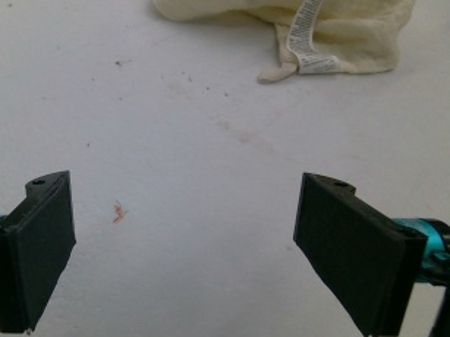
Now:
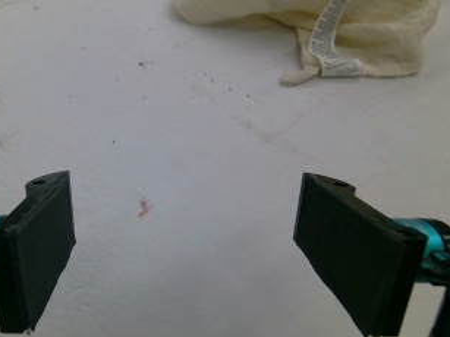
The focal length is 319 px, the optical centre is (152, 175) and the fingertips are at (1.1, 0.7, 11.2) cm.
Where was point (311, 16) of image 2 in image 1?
[289, 12]
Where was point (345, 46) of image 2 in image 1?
[323, 42]
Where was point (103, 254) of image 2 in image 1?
[76, 262]
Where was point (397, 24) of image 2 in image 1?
[373, 20]
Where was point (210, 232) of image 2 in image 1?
[186, 237]
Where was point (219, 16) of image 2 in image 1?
[197, 13]
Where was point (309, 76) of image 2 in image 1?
[287, 73]
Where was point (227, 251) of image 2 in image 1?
[204, 256]
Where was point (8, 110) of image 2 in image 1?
out of view
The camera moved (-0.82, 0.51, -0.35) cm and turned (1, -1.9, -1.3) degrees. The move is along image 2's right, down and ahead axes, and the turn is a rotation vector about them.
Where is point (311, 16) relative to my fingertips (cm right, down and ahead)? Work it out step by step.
In image 1: (289, 12)
Lens distortion: small
Corrected for the turn = (289, 12) rotated by (-1, 1.9, 1.3) degrees = (304, 20)
Shift in x = 304 - 311 = -7 px, too small to triangulate
Depth by eye ≈ 27.1 cm
Right of the camera ≈ 13.7 cm
Down from the camera ≈ -13.6 cm
Offset = (right, down, depth) - fingertips = (13.7, -13.6, 27.1) - (1.1, 0.7, 11.2) = (12.6, -14.3, 15.9) cm
Between the fingers? no
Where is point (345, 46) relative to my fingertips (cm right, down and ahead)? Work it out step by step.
In image 1: (323, 42)
Lens distortion: small
Corrected for the turn = (323, 42) rotated by (-1, 1.9, 1.3) degrees = (339, 50)
Shift in x = 339 - 345 = -6 px, too small to triangulate
Depth by eye ≈ 25.3 cm
Right of the camera ≈ 15.5 cm
Down from the camera ≈ -10.4 cm
Offset = (right, down, depth) - fingertips = (15.5, -10.4, 25.3) - (1.1, 0.7, 11.2) = (14.4, -11.1, 14.1) cm
Between the fingers? no
